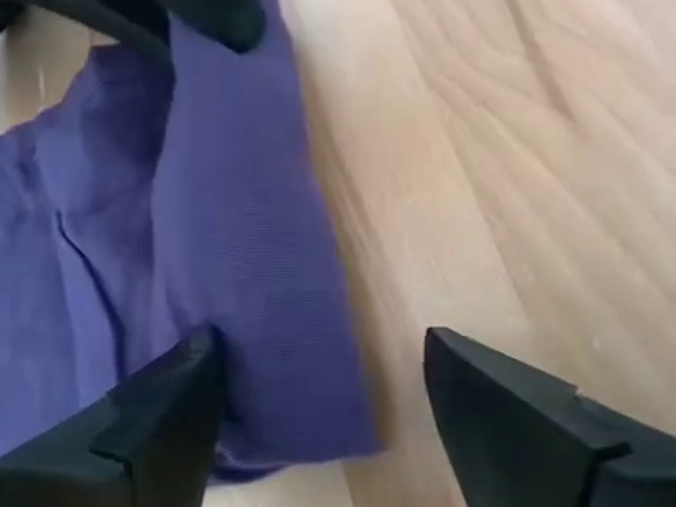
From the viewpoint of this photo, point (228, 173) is 0.117 meters away.
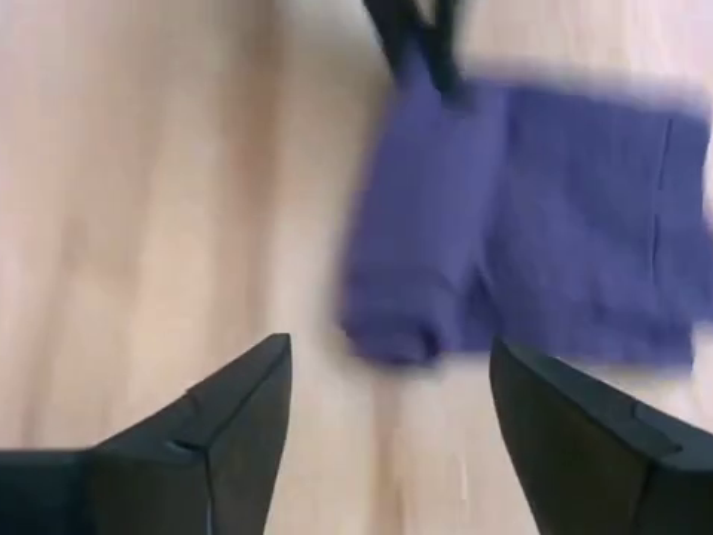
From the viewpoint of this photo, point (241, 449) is 0.070 meters away.
